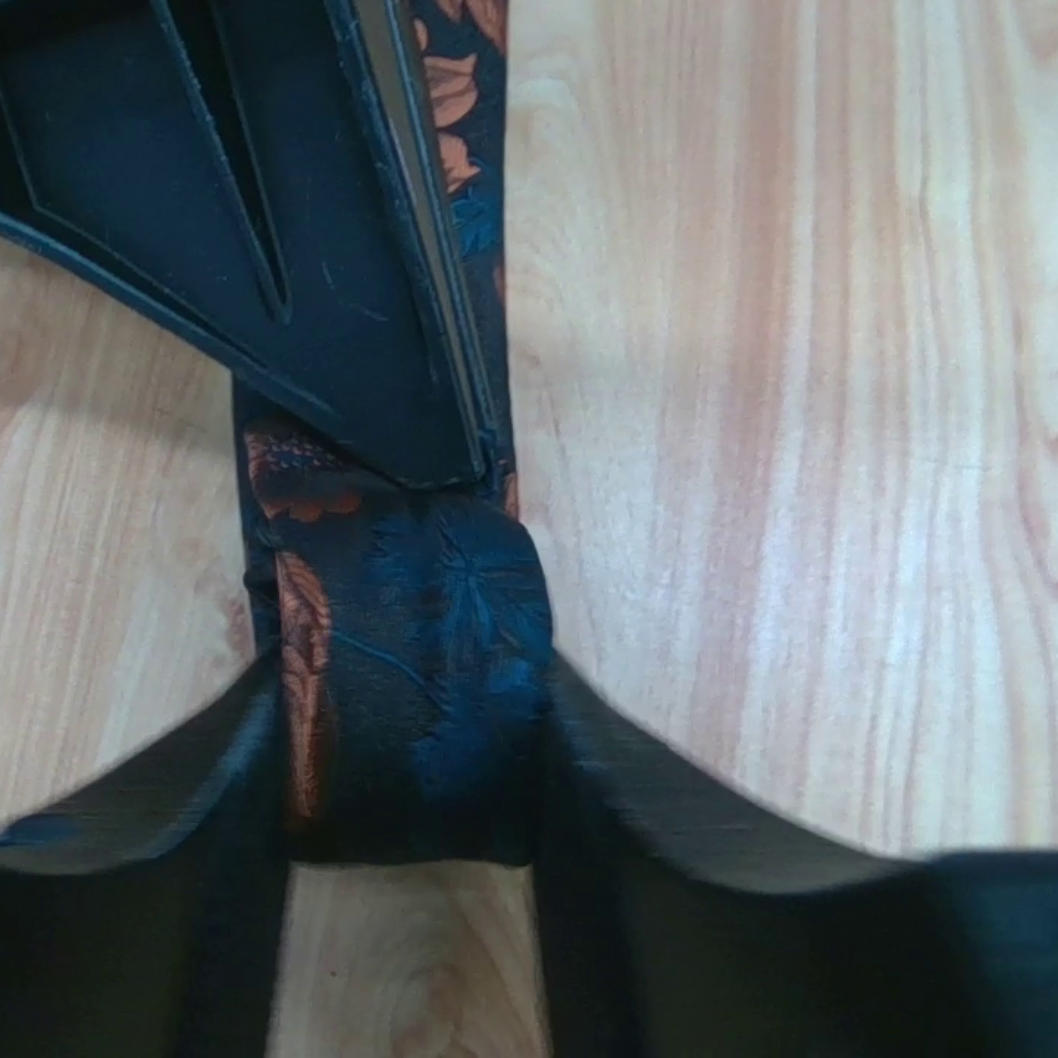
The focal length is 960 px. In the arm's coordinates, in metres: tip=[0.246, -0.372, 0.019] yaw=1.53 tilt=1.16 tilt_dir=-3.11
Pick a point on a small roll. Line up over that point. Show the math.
Small roll: pixel (418, 663)
Going straight down, the gripper lands at: (415, 660)
Gap right in the picture ≈ 0.006 m
Gap up in the picture ≈ -0.006 m
Picture right, in the arm's axes = (cos(yaw), sin(yaw)) = (cos(1.53), sin(1.53)) = (0.041, 0.999)
Picture up, in the arm's axes = (-sin(yaw), cos(yaw)) = (-0.999, 0.041)
Move = gap right · picture right + gap up · picture up = 0.006 · (0.041, 0.999) + (-0.006) · (-0.999, 0.041) = (0.006, 0.006) m
Goal = tip + move = (0.246, -0.372) + (0.006, 0.006) = (0.252, -0.366) m
Distance to move = √(0.006² + 0.006²) = 0.008 m
Lined up before the move (within 0.02 m)? 0.008 < 0.02, so yes
